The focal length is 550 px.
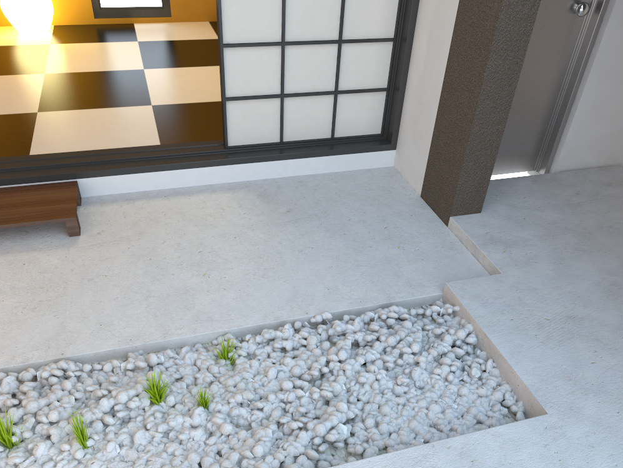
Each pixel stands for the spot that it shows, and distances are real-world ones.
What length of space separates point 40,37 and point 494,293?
13.7 ft

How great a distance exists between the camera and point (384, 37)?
2.99m

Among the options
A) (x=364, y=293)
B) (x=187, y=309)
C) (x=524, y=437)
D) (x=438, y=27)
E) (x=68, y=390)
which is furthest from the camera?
(x=438, y=27)

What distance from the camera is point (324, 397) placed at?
1866 mm

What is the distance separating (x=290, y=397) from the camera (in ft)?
6.01

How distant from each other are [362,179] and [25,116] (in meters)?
2.01

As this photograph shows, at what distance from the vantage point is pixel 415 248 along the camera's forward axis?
8.56 ft

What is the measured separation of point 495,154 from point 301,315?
1.22m

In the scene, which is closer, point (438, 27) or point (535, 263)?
point (535, 263)

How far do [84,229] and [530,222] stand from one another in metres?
2.15

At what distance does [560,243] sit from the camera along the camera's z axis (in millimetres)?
2600

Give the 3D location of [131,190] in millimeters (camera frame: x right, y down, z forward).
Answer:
(-939, -222, 2905)

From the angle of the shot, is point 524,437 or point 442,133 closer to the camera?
point 524,437

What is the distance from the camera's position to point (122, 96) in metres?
3.65

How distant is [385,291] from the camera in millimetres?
2327

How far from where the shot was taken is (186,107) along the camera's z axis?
140 inches

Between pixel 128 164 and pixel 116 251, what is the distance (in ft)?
1.95

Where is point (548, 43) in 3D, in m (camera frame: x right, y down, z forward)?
(1.19, -0.95, 2.88)

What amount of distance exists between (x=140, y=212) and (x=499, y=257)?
1723 mm

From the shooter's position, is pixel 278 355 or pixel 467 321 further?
pixel 467 321

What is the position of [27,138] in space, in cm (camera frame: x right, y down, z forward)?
(-155, -52, 307)

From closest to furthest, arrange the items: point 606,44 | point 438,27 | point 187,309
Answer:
point 187,309, point 438,27, point 606,44

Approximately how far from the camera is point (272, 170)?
3.09 metres
